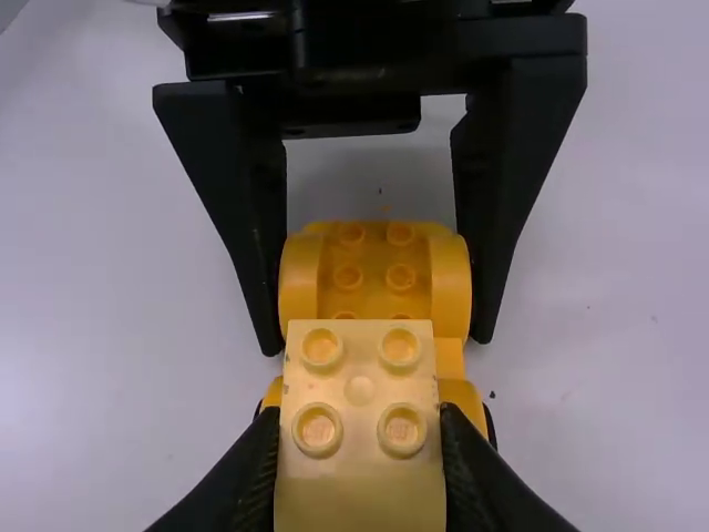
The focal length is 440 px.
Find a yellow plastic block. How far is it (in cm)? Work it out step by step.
Position in the image: (360, 462)
Edges: (280, 426), (439, 426)
Span in the image = 439 − 280 = 159 px
Real span ≈ 3.1 cm
Depth = focal length × real span / span in the image = 440 × 3.1 / 159 = 8.6 cm
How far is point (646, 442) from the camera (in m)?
0.126
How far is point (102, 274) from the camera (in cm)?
16.4
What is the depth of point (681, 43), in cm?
21.7
